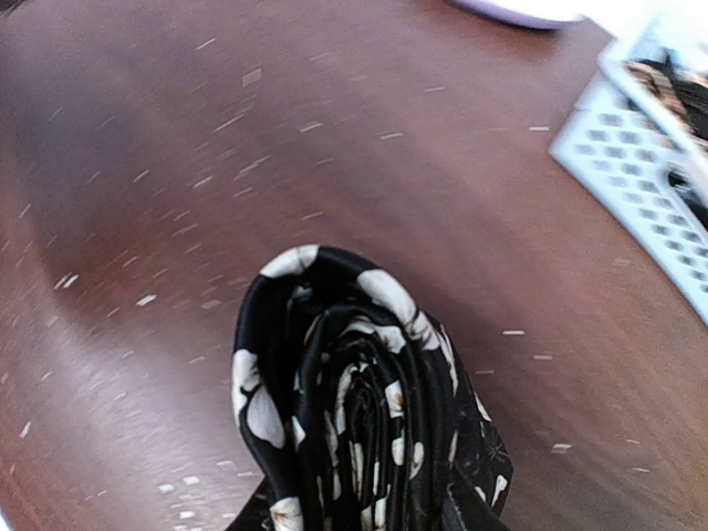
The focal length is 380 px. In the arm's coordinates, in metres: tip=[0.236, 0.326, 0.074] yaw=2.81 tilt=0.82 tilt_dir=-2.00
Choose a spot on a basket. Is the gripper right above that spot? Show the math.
Basket: at (621, 143)
Where the gripper would land: (349, 448)
Gap right in the picture ≈ 0.154 m
Gap up in the picture ≈ 0.144 m
Picture right, in the arm's axes = (cos(yaw), sin(yaw)) = (cos(2.81), sin(2.81)) = (-0.946, 0.326)
Picture up, in the arm's axes = (-sin(yaw), cos(yaw)) = (-0.326, -0.946)
Move = gap right × picture right + gap up × picture up = 0.154 × (-0.946, 0.326) + 0.144 × (-0.326, -0.946) = (-0.193, -0.086) m
Target = tip + move = (0.236, 0.326) + (-0.193, -0.086) = (0.043, 0.240) m
Distance to move = √((-0.193)² + (-0.086)²) = 0.211 m
Lined up (within 0.02 m)? 0.211 ≥ 0.02, so no
